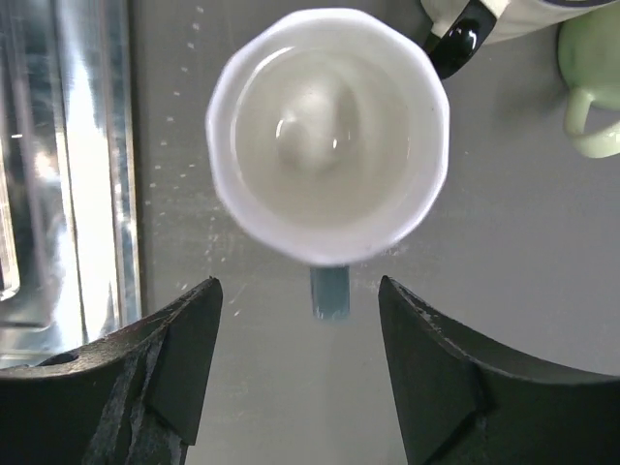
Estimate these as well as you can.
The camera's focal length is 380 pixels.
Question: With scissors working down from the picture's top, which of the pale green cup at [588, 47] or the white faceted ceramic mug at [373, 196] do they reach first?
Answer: The pale green cup

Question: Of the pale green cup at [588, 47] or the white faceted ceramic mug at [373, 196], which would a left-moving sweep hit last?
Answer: The white faceted ceramic mug

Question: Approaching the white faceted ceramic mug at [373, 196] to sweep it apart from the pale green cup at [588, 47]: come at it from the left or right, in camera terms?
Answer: Right

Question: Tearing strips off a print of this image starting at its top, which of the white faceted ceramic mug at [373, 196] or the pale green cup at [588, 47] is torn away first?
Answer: The pale green cup

